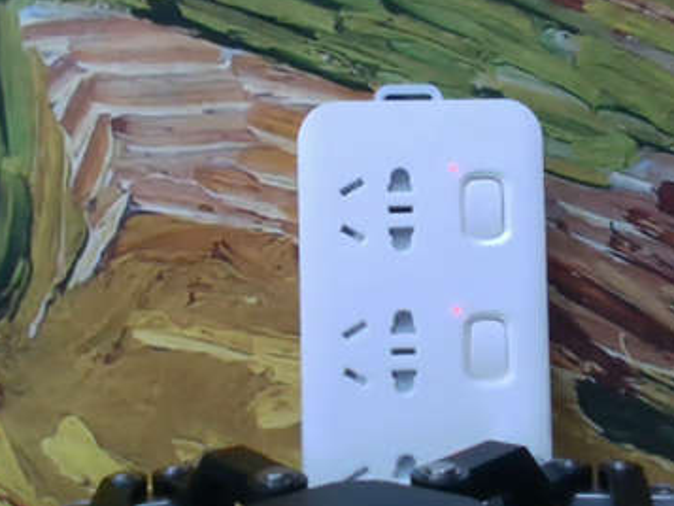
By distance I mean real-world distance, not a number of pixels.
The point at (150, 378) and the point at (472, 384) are 102mm apart.
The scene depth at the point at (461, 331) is 250mm.
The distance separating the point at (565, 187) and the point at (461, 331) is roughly 66mm.
